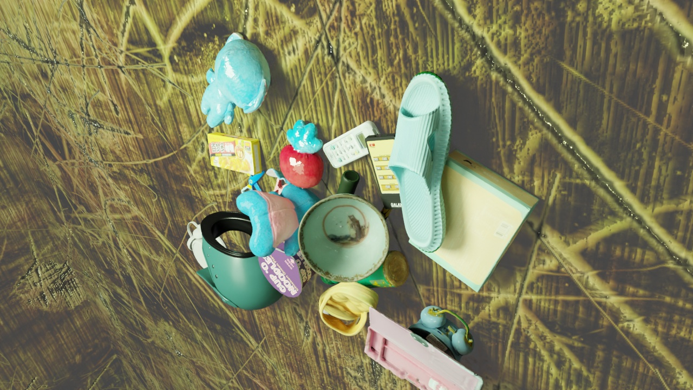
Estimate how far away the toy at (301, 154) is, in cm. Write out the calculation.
Edges: (301, 119), (301, 187)
True size ≈ 12.9 cm
Size in the image = 187 - 119 = 68 px
Focal length ≈ 500 px
Distance from the camera = focal length × true size / size in the image = 500 × 12.9 / 68 = 94.9 cm
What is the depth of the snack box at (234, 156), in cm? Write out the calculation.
Edges: (208, 149), (261, 158)
True size ≈ 11.7 cm
Size in the image = √((261 - 208)² + (158 - 149)²) = 54 px
Distance from the camera = focal length × true size / size in the image = 500 × 11.7 / 54 = 108.3 cm
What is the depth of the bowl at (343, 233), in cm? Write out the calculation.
Edges: (297, 237), (389, 237)
True size ≈ 16.5 cm
Size in the image = 389 - 297 = 92 px
Distance from the camera = focal length × true size / size in the image = 500 × 16.5 / 92 = 89.7 cm
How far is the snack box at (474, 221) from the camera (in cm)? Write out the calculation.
Edges: (497, 173), (439, 265)
True size ≈ 16.9 cm
Size in the image = √((497 - 439)² + (265 - 173)²) = 109 px
Distance from the camera = focal length × true size / size in the image = 500 × 16.9 / 109 = 77.5 cm
